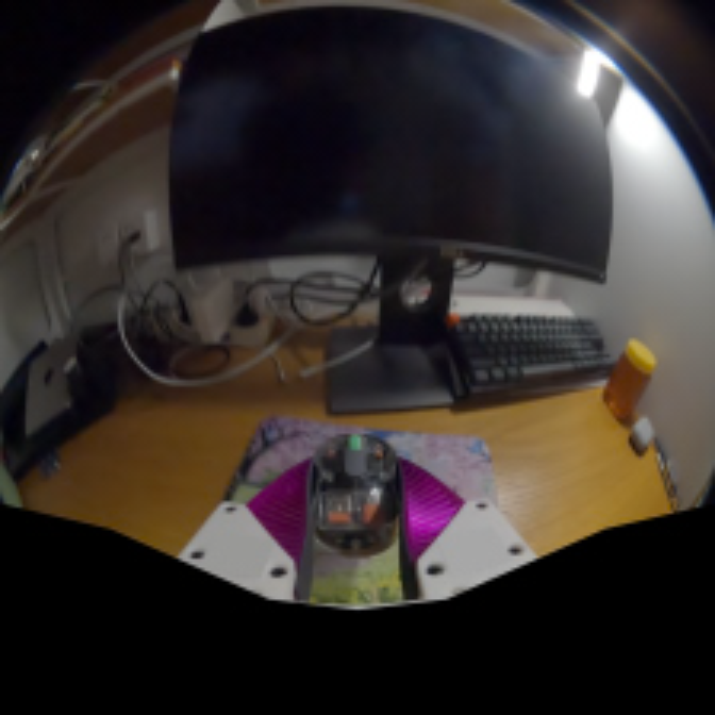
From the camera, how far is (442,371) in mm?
379

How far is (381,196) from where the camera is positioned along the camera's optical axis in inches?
8.55

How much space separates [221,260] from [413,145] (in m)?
0.21

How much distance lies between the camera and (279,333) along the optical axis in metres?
0.47

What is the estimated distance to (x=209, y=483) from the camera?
0.24 metres

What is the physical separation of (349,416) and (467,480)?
15.4 cm

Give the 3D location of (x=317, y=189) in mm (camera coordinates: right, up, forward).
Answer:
(-35, 144, 209)

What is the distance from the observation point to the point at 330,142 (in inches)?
7.29

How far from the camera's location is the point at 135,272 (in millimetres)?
442

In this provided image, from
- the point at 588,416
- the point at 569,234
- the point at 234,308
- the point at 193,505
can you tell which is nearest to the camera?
the point at 193,505

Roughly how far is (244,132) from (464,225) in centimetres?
22.6

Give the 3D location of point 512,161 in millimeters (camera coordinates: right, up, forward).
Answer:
(157, 199, 196)

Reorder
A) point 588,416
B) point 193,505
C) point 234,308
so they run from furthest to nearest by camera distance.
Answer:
1. point 234,308
2. point 588,416
3. point 193,505

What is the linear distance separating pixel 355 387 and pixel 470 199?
0.26 meters

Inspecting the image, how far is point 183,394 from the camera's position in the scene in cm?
34.0

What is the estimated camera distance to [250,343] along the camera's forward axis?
1.440ft

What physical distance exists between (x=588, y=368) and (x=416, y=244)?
36.7 cm

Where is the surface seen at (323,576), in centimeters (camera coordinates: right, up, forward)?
(-2.8, -17.9, 17.3)

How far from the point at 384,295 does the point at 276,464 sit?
240 millimetres

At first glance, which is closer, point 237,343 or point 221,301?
point 221,301

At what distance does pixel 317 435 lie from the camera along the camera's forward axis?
29.9cm

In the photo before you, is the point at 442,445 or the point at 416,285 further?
the point at 416,285

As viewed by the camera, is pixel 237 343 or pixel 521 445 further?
pixel 237 343
